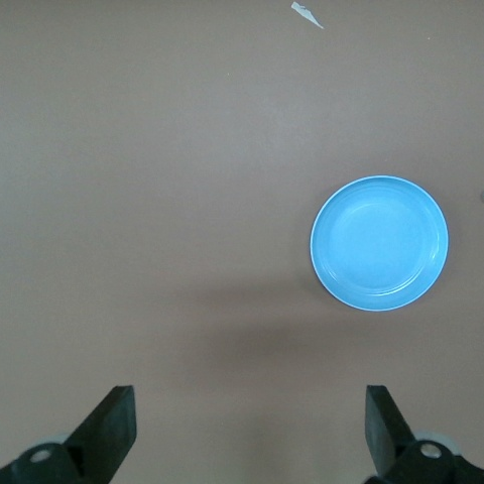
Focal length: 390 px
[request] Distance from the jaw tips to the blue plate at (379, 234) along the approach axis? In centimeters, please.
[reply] Estimated 41.6 cm.
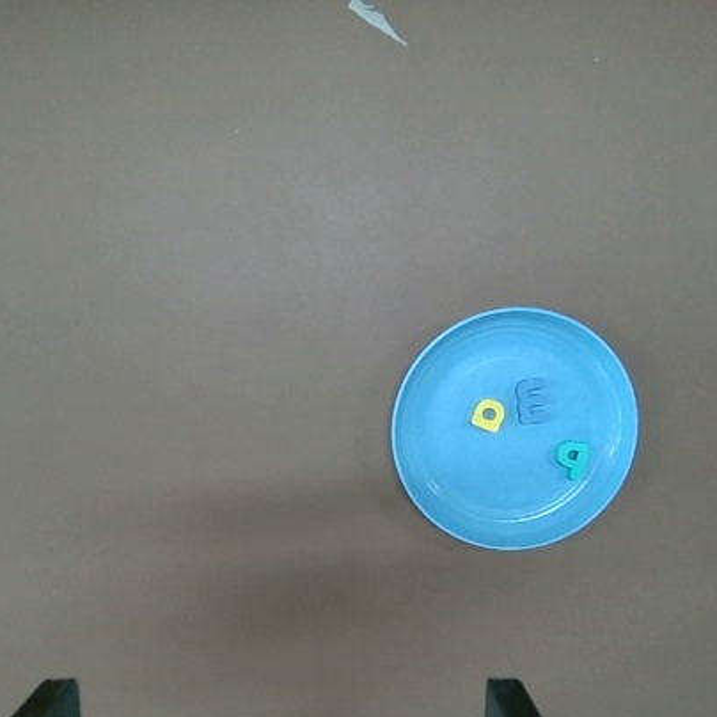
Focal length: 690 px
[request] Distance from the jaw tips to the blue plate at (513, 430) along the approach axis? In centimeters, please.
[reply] Estimated 40.7 cm.
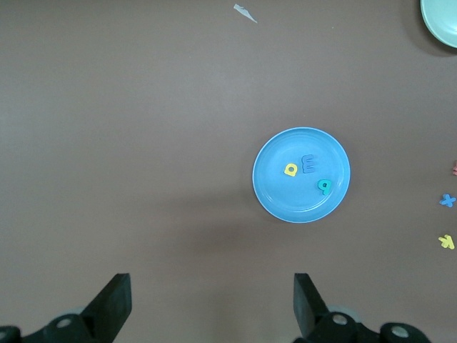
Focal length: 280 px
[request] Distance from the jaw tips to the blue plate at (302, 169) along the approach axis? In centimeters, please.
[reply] Estimated 41.4 cm.
